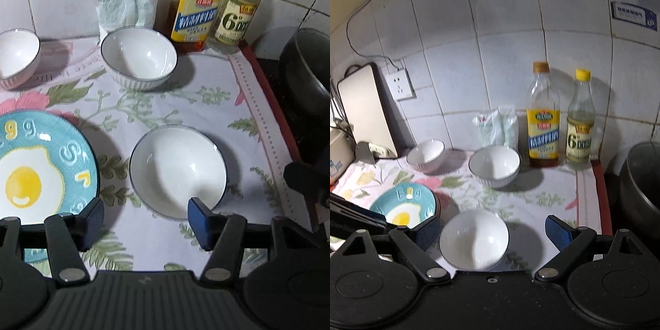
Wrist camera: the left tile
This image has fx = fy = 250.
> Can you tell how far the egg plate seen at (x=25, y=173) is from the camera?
29.8 centimetres
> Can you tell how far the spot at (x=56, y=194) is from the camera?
29.6 centimetres
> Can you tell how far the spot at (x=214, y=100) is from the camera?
41.5 centimetres
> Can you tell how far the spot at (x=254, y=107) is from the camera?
42.8 centimetres
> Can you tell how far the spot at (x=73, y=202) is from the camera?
29.0 centimetres
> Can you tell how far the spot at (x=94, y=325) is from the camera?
4.4 centimetres
